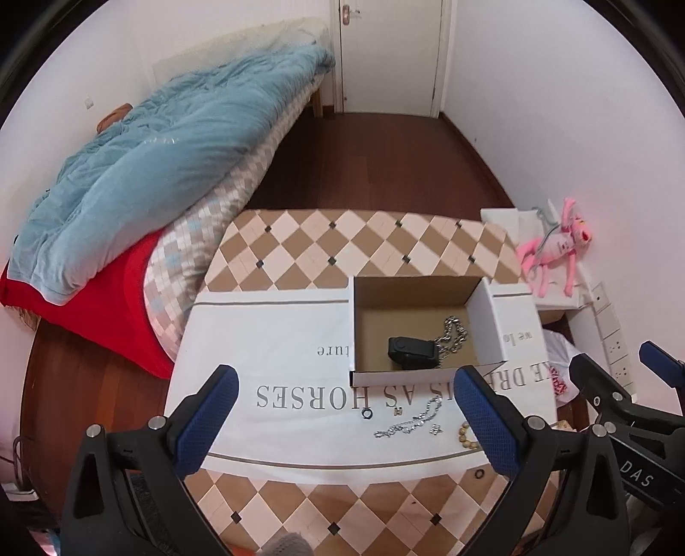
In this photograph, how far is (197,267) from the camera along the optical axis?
0.439 metres

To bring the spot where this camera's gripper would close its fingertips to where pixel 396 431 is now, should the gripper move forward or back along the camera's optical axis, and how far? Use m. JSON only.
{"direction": "forward", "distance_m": 0.146}

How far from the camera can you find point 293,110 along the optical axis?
945 mm

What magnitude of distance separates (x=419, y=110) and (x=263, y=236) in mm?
2209

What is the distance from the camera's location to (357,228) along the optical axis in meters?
0.458

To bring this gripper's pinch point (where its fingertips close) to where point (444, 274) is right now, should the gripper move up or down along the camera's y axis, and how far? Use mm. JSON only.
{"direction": "up", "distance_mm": 61}

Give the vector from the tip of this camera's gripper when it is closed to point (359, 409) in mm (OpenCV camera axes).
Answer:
(19, 109, 163)

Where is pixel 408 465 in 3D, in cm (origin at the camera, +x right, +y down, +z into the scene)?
(7.5, 20.5, 25.2)

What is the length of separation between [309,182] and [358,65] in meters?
1.296

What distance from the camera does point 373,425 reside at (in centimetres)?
28.2

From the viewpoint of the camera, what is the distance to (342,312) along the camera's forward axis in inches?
14.45

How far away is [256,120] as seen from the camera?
1.863ft

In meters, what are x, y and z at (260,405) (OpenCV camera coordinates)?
(-0.104, 0.145, 0.296)

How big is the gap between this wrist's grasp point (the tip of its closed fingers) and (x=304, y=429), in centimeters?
20.5

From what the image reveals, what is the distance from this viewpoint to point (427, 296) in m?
0.347

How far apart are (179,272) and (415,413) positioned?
1.448 feet

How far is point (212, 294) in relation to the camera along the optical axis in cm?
38.7

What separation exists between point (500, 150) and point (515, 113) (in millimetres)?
266

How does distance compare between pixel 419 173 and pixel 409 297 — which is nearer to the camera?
pixel 409 297

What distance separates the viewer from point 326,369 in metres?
0.323

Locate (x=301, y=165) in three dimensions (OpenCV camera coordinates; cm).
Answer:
(-24.9, -72.8, 139.5)

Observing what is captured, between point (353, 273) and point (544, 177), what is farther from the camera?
point (544, 177)

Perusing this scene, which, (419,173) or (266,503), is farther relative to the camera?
(419,173)

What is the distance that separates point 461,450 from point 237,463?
0.275 m

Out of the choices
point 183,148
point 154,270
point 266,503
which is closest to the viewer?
point 266,503

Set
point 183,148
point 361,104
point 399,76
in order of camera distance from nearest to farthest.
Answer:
1. point 183,148
2. point 399,76
3. point 361,104

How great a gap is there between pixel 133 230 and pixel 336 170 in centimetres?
119.6
